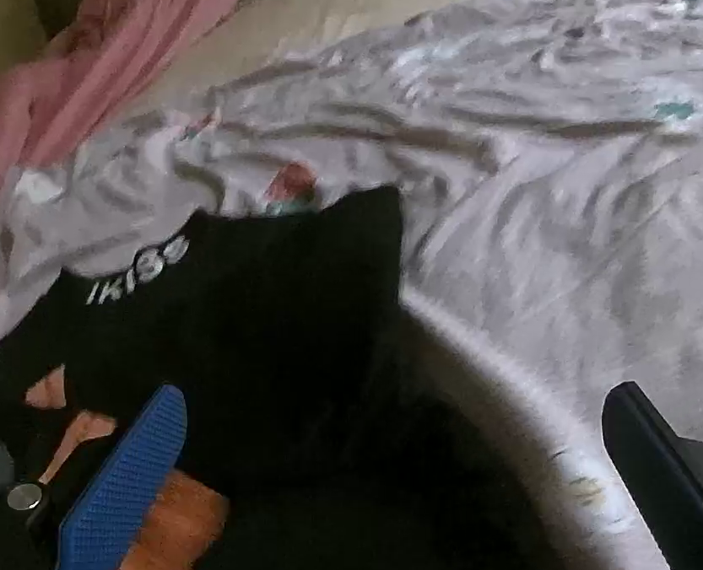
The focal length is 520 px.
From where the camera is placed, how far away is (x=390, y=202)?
300 mm

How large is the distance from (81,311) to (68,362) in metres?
0.051

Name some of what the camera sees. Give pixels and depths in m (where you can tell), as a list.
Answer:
- wrinkled pale printed sheet (694, 197): 0.229 m
- pink blanket (2, 164): 0.737 m
- orange cuff (163, 560)

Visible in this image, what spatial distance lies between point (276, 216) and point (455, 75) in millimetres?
220

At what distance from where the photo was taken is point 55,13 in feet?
5.852

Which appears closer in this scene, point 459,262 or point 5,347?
point 459,262

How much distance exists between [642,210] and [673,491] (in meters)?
0.209

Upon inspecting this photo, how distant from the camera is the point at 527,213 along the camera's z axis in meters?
0.276

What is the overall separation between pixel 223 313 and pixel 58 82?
3.325ft

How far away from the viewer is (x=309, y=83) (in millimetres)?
555

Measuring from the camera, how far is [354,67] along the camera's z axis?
1.759ft

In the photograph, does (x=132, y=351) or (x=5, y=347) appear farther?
(x=5, y=347)

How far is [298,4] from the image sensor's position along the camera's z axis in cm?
104.5

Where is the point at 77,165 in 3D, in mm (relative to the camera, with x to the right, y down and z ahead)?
(-413, -169, 683)

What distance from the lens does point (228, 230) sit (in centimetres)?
34.8

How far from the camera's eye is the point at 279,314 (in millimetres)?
273

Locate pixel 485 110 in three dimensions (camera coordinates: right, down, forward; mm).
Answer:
(101, -132, 370)

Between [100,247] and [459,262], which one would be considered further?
[100,247]
